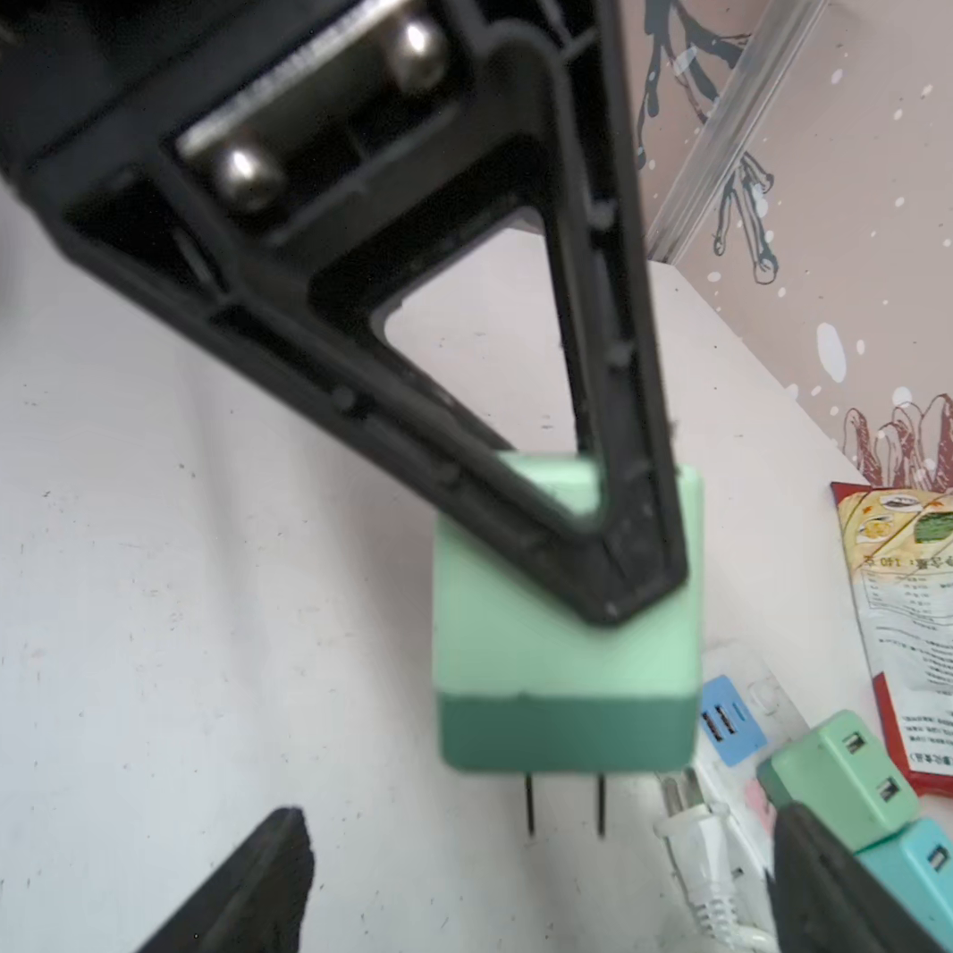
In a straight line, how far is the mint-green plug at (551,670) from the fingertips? It's 2.8 centimeters.
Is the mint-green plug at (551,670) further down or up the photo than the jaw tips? In the photo, the mint-green plug at (551,670) appears further up.
